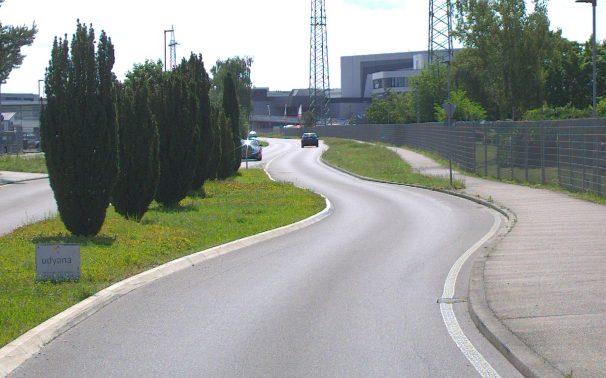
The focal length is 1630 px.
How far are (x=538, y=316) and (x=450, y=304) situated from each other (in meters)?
2.33

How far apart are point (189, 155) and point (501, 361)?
89.4ft

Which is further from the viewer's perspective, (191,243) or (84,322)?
(191,243)

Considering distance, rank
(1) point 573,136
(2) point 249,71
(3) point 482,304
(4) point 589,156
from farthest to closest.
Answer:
(2) point 249,71
(1) point 573,136
(4) point 589,156
(3) point 482,304

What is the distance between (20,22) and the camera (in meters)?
62.6

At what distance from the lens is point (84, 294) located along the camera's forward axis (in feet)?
53.8

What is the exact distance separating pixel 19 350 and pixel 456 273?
8.96 meters

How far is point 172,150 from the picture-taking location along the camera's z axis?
31904mm

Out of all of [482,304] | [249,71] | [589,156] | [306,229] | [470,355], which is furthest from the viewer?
[249,71]

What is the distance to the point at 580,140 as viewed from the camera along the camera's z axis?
46.0 meters

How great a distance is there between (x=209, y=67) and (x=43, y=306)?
101 ft

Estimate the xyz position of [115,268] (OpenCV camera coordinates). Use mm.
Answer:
(-2175, 915, 18825)

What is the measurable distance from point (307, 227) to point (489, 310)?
15579mm

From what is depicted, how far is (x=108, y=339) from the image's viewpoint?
13164mm

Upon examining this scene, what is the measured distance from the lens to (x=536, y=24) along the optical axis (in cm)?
7230

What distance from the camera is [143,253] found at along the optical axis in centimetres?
2088

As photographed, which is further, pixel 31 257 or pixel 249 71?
pixel 249 71

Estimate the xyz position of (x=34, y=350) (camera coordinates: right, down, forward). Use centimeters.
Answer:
(-199, 120, 1207)

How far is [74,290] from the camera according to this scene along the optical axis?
1685 cm

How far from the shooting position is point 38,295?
53.2 feet

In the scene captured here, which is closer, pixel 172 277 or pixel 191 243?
pixel 172 277

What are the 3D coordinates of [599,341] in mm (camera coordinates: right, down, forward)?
(2163, 1106, 11862)

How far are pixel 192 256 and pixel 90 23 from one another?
5.30 meters
